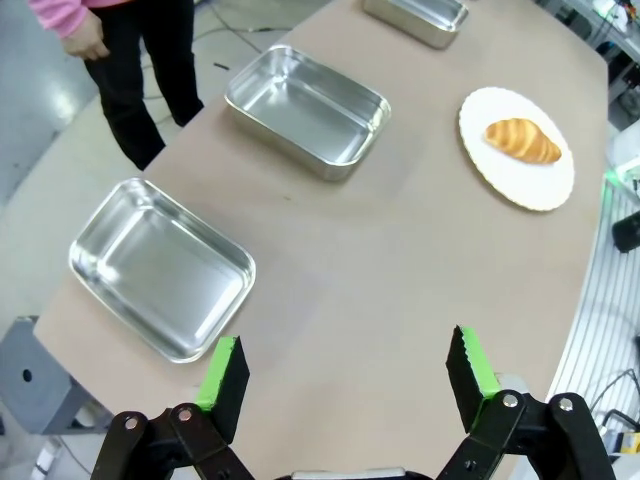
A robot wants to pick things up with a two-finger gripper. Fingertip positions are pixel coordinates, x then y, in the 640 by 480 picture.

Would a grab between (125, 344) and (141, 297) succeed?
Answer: Yes

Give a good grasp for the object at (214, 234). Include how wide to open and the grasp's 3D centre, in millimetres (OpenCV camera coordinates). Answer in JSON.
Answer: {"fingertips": [[114, 330], [140, 300]], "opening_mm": 43, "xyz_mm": [-199, 72, 333]}

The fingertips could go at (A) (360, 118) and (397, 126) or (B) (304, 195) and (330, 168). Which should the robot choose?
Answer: A

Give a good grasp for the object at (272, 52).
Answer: [[237, 143], [265, 119]]

